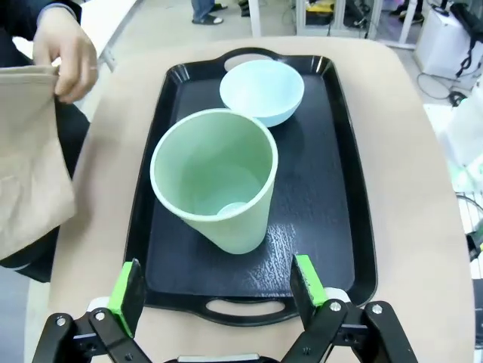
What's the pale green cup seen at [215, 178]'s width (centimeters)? 8.5 centimeters
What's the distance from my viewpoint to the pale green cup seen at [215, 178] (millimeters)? Close to 275 millimeters.
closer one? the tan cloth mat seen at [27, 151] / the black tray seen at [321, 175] The tan cloth mat is in front.
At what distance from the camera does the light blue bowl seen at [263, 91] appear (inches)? Its depth is about 14.8 inches.
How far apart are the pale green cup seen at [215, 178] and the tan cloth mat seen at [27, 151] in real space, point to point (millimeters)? Around 226 millimeters, point to point.
